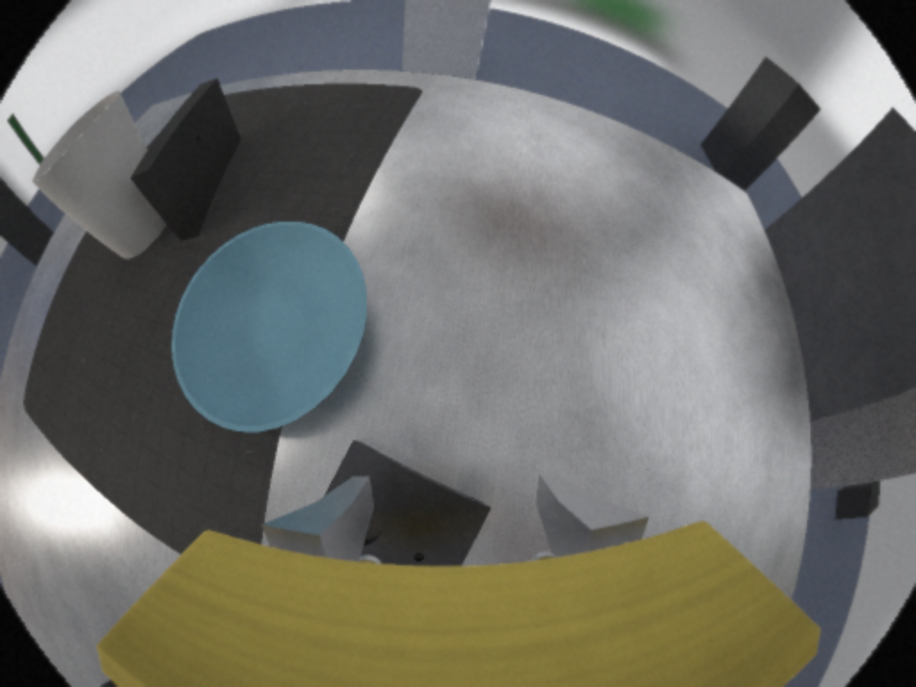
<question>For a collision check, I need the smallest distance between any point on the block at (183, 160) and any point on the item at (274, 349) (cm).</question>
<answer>6</answer>
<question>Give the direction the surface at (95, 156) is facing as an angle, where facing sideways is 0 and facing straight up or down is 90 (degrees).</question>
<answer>3</answer>
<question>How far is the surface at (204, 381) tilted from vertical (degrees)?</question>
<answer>45</answer>
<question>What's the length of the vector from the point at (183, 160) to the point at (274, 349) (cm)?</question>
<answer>18</answer>
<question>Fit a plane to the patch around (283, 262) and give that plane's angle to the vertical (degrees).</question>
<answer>58</answer>
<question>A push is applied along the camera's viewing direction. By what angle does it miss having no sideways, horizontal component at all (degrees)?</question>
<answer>20</answer>
